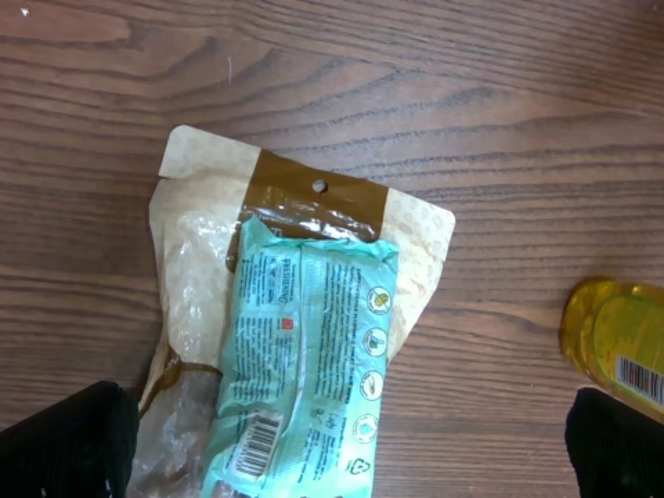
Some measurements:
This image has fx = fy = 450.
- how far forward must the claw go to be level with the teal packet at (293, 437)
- Roughly 0.071 metres
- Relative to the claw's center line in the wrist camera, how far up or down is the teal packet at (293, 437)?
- Down 0.090 metres
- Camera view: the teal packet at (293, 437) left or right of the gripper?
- Left
